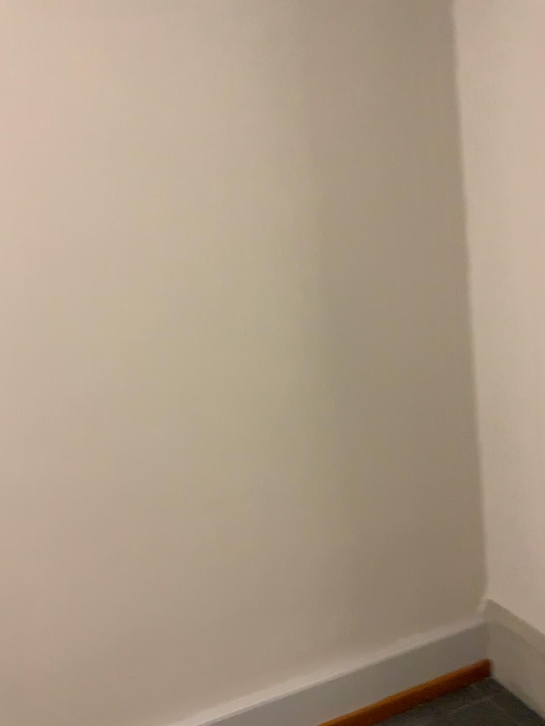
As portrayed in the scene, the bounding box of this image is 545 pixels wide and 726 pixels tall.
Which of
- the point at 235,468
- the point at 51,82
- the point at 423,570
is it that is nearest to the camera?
the point at 51,82

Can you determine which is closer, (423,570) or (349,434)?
(349,434)

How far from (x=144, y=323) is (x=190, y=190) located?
38 cm

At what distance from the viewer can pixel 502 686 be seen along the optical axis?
2080 millimetres

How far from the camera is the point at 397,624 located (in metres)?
1.98

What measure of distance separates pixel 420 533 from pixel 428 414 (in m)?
0.39

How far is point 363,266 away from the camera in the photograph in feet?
5.94

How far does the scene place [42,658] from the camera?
1578 millimetres

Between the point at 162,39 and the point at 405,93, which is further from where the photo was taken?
the point at 405,93

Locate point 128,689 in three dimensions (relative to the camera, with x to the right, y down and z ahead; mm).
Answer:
(-398, 928, 1671)

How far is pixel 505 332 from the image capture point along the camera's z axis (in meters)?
1.89

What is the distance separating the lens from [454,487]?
2004 millimetres

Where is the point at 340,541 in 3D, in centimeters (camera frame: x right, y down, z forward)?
(22, 58, 187)

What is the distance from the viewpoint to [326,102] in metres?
1.73

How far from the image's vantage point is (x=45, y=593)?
5.15 feet

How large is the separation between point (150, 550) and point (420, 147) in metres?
1.43

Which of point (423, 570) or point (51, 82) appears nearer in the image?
point (51, 82)

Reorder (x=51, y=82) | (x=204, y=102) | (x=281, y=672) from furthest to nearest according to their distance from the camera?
(x=281, y=672) > (x=204, y=102) > (x=51, y=82)

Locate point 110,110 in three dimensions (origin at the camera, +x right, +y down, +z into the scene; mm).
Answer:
(-408, -622, 1530)

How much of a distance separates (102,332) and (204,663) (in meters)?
1.01

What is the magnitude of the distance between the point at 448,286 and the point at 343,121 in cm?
61

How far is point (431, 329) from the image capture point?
1917mm

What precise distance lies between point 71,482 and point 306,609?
2.72ft
